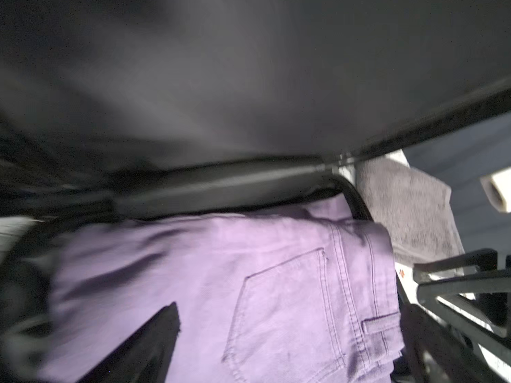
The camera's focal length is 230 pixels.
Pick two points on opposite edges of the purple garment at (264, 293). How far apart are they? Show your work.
Physical size: about 33.8 cm
Edges: (50, 293), (396, 293)
Size in pixels = 396 - 50 = 346 px
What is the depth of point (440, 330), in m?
0.074
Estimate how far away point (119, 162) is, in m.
0.155
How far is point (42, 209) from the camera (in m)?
0.157
